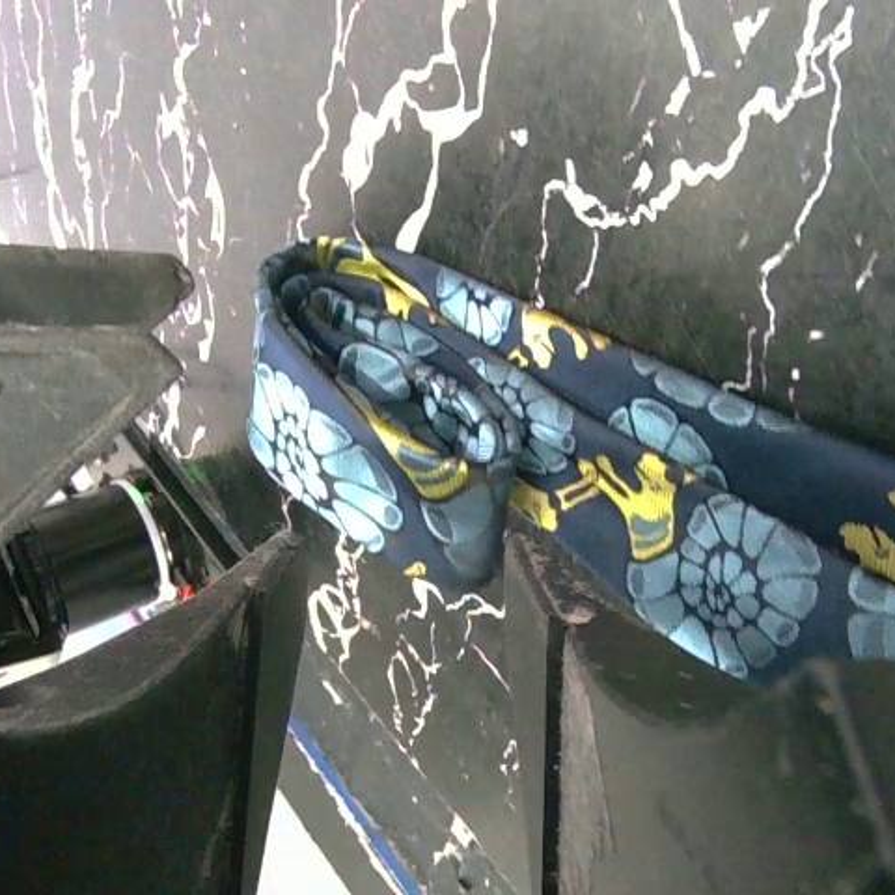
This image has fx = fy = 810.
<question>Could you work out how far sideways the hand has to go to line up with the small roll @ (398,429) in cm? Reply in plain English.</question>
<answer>0.1 cm left to line up with the small roll @ (398,429).</answer>
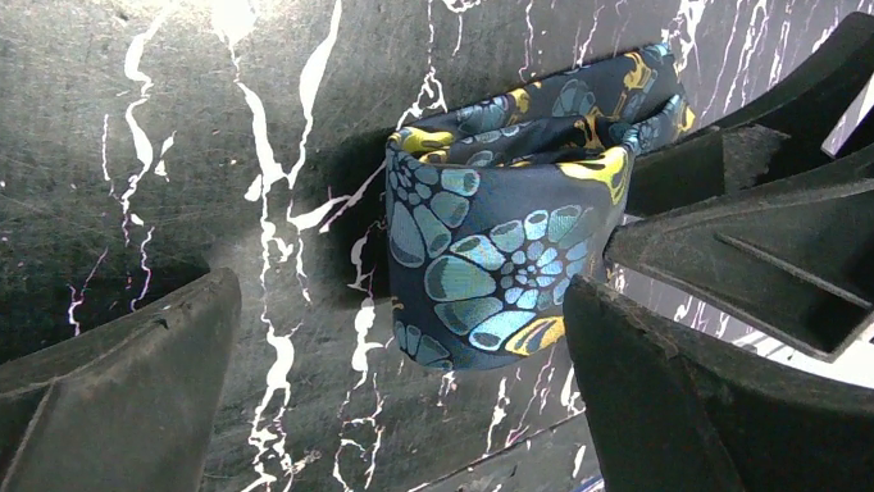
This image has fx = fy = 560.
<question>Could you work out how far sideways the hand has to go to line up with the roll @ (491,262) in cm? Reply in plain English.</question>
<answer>2.5 cm right to line up with the roll @ (491,262).</answer>
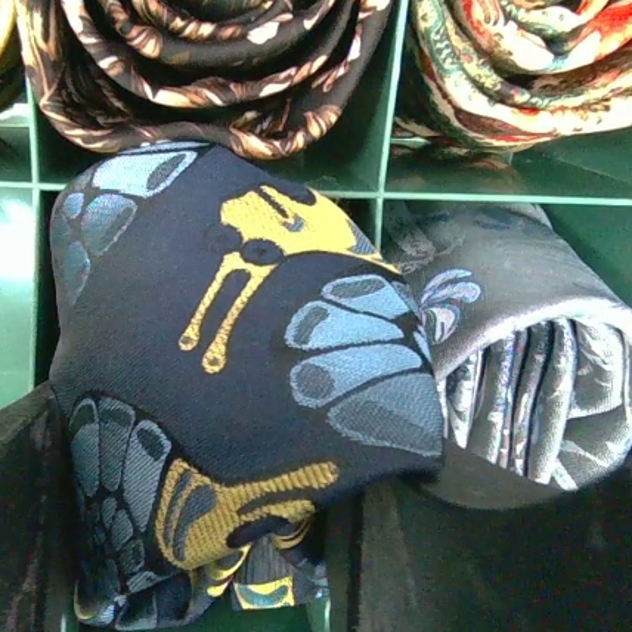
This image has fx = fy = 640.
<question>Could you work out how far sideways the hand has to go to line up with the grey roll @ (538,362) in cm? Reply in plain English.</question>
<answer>7.3 cm right to line up with the grey roll @ (538,362).</answer>
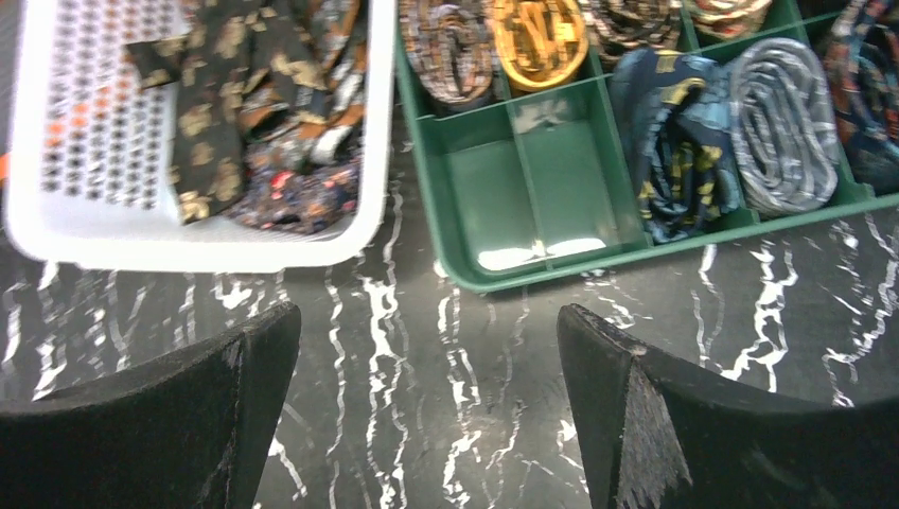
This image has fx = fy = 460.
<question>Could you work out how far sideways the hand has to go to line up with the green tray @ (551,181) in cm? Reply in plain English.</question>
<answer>8.8 cm right to line up with the green tray @ (551,181).</answer>
